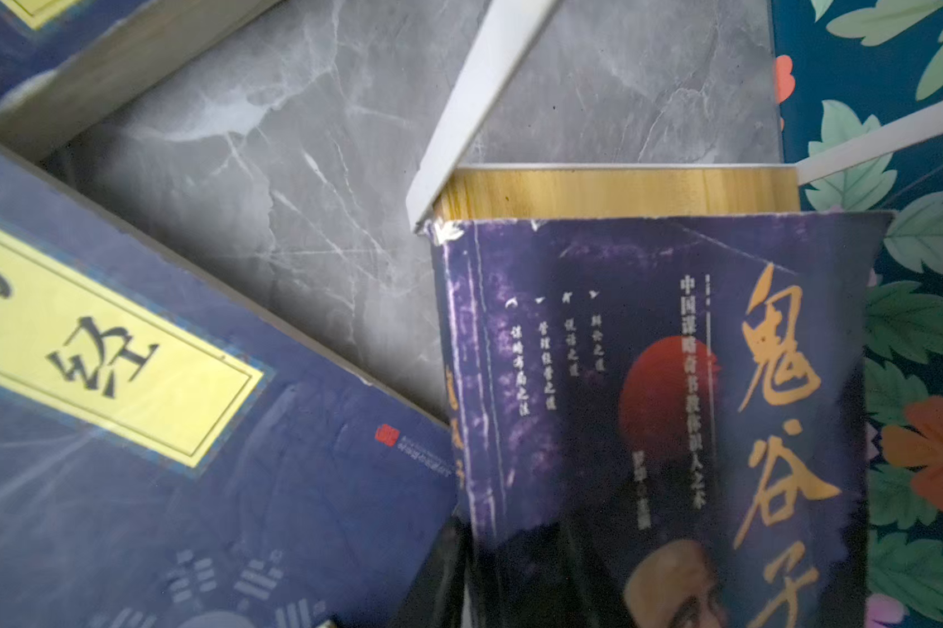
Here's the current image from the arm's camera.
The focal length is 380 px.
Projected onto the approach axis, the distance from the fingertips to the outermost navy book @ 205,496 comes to 13 mm.
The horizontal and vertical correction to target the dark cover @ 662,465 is 45 mm to the right and 2 mm up.
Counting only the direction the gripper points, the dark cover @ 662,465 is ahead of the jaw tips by 18 mm.
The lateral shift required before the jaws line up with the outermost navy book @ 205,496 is 85 mm to the left.
